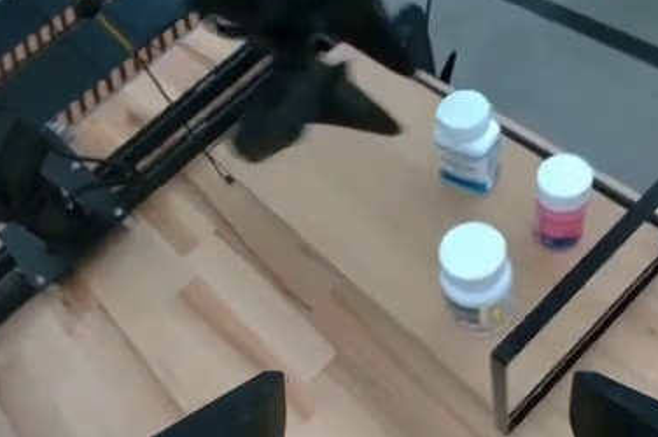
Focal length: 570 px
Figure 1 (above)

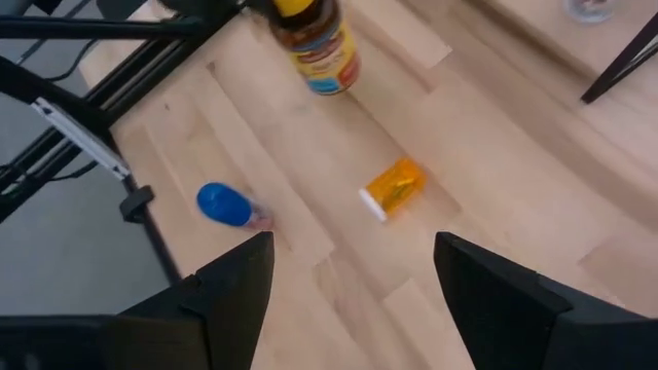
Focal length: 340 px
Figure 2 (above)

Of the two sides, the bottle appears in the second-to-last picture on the right.
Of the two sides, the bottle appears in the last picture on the left.
